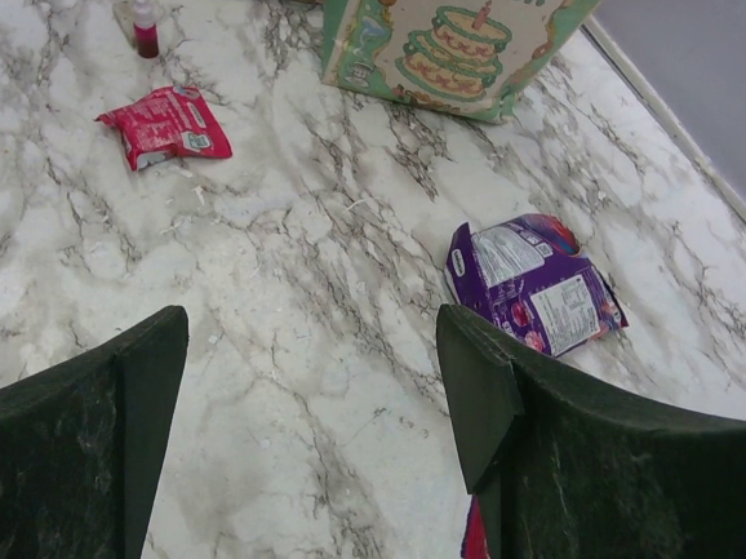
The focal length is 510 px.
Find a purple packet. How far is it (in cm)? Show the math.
Location: (533, 282)
Opposite edges: (502, 224), (560, 355)
Apparent size = sqrt((560 - 502)^2 + (355 - 224)^2) = 143 px
Physical size: about 11.4 cm
Depth = focal length * physical size / apparent size = 510 * 11.4 / 143 = 40.7 cm
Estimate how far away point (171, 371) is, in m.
0.132
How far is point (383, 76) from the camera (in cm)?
48.7
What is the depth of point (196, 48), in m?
0.511
